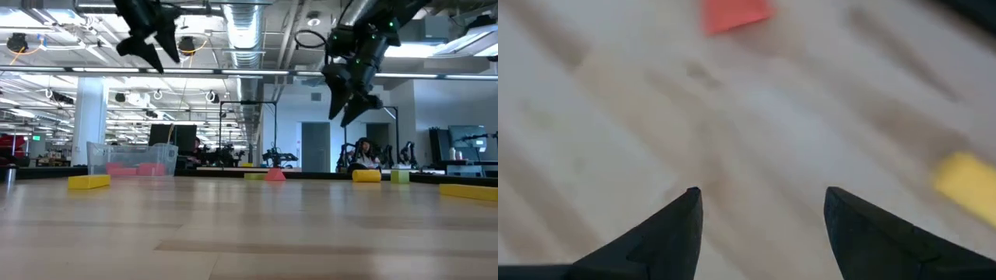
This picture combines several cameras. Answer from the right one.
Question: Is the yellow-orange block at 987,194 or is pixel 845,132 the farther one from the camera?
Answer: pixel 845,132

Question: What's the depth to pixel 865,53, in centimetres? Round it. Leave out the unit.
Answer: 24

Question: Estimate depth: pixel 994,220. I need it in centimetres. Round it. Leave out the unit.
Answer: 19

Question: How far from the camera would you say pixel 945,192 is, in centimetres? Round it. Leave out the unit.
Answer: 21

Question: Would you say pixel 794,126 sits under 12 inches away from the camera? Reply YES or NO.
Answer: YES

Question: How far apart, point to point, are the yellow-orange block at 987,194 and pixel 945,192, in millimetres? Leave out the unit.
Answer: 22

